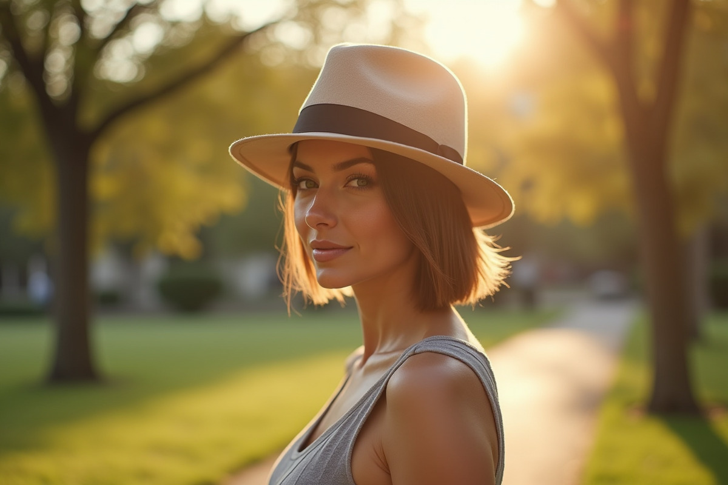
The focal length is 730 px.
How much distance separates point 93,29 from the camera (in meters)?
11.6

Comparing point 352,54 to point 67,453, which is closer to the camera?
point 352,54

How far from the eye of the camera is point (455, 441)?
132 centimetres

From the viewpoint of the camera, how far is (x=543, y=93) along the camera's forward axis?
1280 cm

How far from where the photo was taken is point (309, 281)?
2.43 metres

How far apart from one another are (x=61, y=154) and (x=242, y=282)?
46294mm

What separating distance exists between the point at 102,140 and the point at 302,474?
13.2 m

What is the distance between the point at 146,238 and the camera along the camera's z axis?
15281 mm

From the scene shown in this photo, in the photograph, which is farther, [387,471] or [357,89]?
[357,89]

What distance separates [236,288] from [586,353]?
38864 millimetres

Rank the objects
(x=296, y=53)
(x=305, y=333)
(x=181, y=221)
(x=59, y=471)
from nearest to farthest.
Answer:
(x=59, y=471) → (x=296, y=53) → (x=181, y=221) → (x=305, y=333)

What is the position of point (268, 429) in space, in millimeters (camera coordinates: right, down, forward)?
(-1000, 1959, 7668)

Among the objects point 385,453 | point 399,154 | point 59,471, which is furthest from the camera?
point 59,471

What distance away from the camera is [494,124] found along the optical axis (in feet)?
41.4

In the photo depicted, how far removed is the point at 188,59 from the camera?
12328 millimetres

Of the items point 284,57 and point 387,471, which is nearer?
point 387,471

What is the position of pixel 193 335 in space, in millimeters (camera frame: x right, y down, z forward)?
(-5080, 2770, 21797)

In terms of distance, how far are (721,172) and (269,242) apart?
3120 cm

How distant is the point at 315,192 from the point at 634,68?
7838 mm

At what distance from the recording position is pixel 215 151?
14.4m

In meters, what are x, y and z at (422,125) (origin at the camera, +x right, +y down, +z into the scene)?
(0.14, -0.28, 1.77)

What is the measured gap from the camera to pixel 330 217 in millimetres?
1778

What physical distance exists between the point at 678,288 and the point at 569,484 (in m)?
3.72
